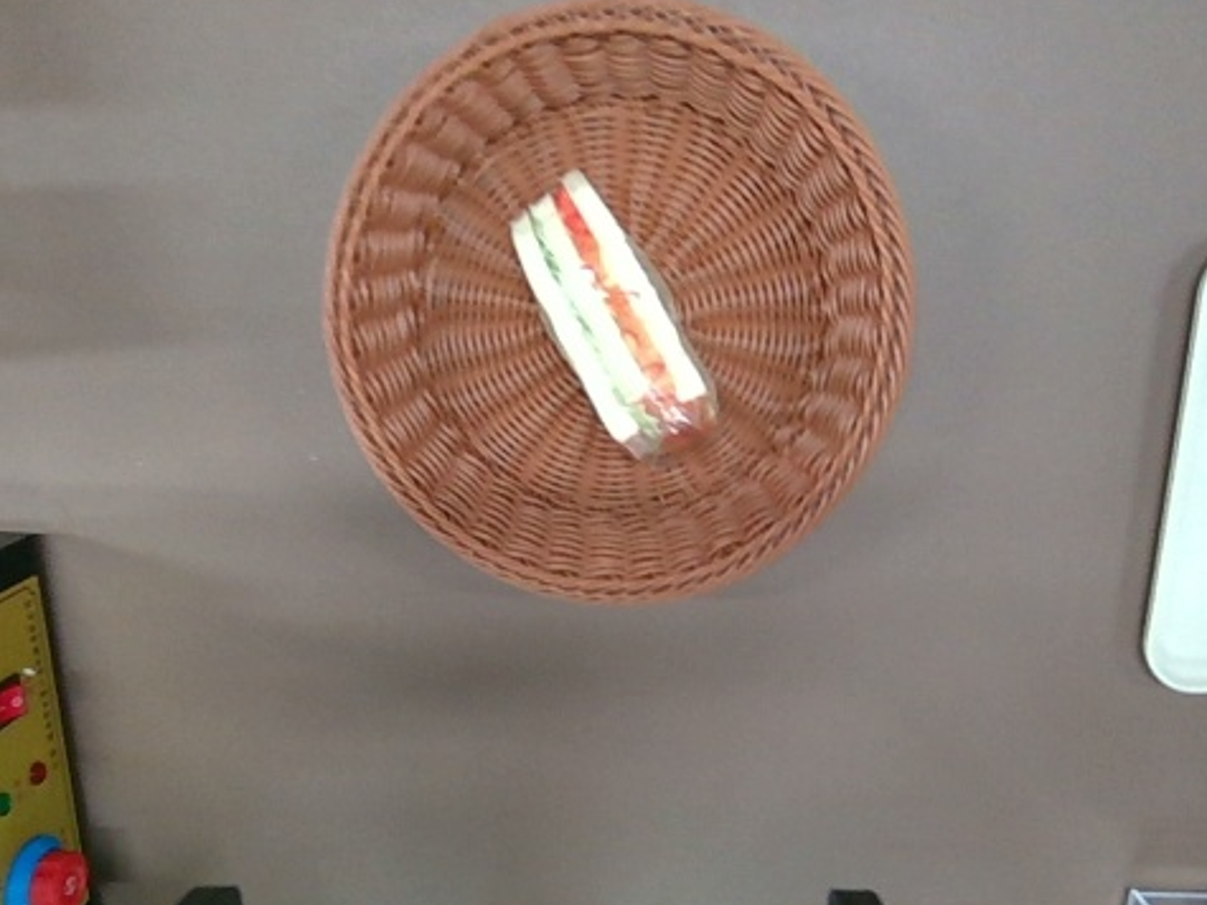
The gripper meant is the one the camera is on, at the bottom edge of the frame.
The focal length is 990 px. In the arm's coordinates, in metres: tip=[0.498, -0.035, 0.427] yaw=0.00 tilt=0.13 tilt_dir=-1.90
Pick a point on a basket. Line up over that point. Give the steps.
Basket: at (730, 161)
Going straight down, the gripper lands at: (620, 474)
Gap right in the image ≈ 0.057 m
Gap up in the image ≈ 0.162 m
Image right, in the arm's axes = (cos(yaw), sin(yaw)) = (cos(0.00), sin(0.00)) = (1.000, 0.000)
Image up, in the arm's axes = (-sin(yaw), cos(yaw)) = (0.000, 1.000)
Move = gap right * image right + gap up * image up = 0.057 * (1.000, 0.000) + 0.162 * (0.000, 1.000) = (0.057, 0.162) m
Goal = tip + move = (0.498, -0.035) + (0.057, 0.162) = (0.555, 0.127) m
Length of the move = sqrt(0.057^2 + 0.162^2) = 0.172 m
Lined up before moving (within 0.02 m)? 0.172 >= 0.02, so no
